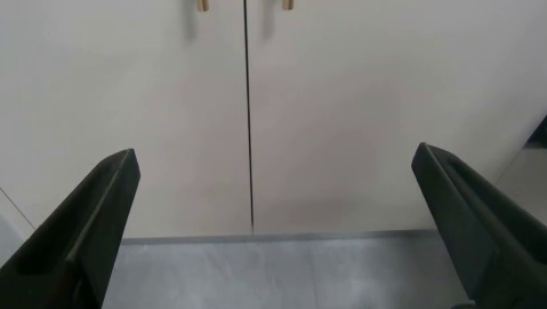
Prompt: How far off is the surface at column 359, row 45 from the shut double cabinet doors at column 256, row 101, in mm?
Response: 132 mm

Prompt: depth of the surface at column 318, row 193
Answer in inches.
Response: 23.4 in

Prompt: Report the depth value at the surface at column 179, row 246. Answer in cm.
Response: 74.1 cm

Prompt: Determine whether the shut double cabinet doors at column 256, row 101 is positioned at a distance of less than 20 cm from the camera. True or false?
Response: false

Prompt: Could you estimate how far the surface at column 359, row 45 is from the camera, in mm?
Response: 412 mm

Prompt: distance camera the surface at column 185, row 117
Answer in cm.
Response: 46.0 cm

